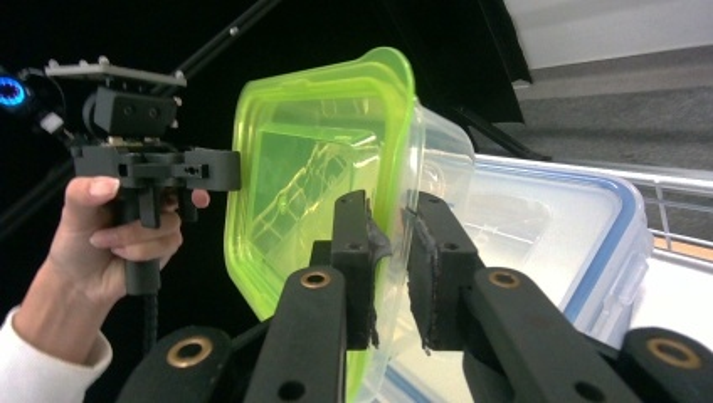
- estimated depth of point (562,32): 155 cm.
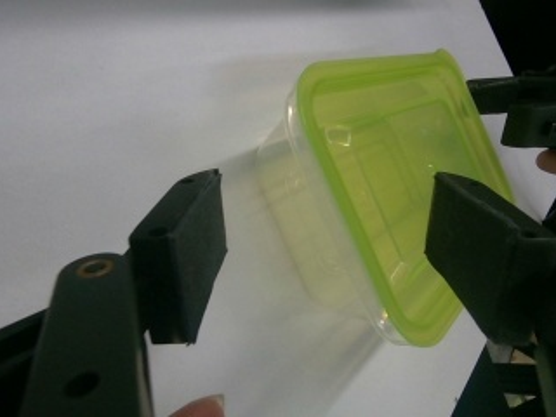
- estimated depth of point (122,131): 14 cm.
